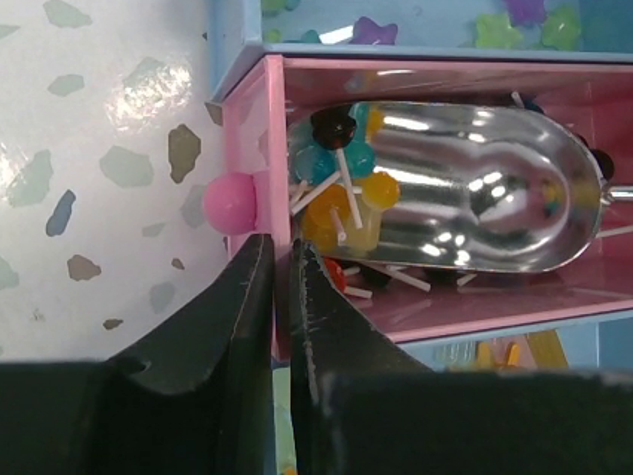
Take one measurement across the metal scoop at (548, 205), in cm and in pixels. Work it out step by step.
True size ~ 4.7 cm
Edge pixels: (544, 269), (555, 122)
Size in pixels = sqrt((555 - 544)**2 + (269 - 122)**2) = 147 px
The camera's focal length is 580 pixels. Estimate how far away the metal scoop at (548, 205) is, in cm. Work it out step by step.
Distance = focal length * true size / size in pixels = 580 * 4.7 / 147 = 18.5 cm
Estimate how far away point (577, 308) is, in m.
0.162
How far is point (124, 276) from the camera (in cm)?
20.2
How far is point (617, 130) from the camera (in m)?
0.222
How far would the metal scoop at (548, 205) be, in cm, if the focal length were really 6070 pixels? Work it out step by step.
Distance = focal length * true size / size in pixels = 6070 * 4.7 / 147 = 194.1 cm
